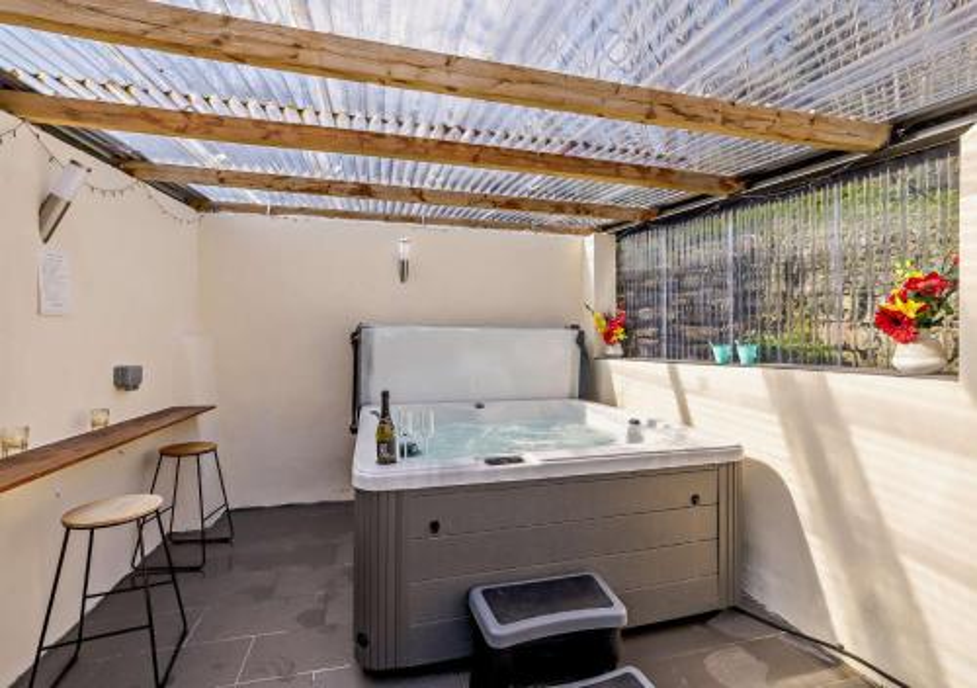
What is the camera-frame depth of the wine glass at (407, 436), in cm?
353.7
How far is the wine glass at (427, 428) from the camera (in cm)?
363.2
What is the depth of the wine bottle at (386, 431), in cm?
223.4
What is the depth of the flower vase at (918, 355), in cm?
201.8
